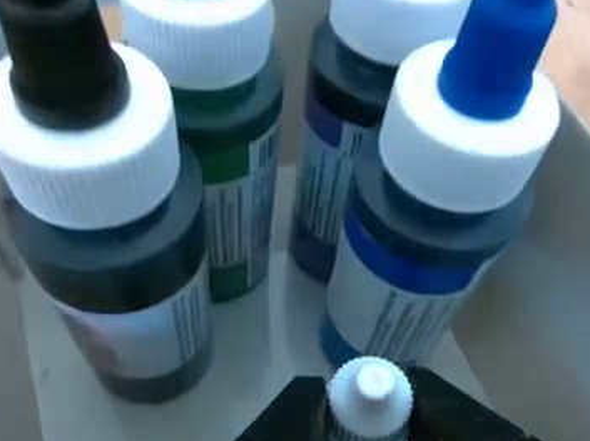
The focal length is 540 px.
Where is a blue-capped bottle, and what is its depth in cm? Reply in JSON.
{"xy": [440, 192], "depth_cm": 8.8}
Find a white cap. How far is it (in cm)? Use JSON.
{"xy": [203, 34], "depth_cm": 9.3}
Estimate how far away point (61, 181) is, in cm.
7.8
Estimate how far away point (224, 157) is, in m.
0.114
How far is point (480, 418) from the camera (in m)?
0.081
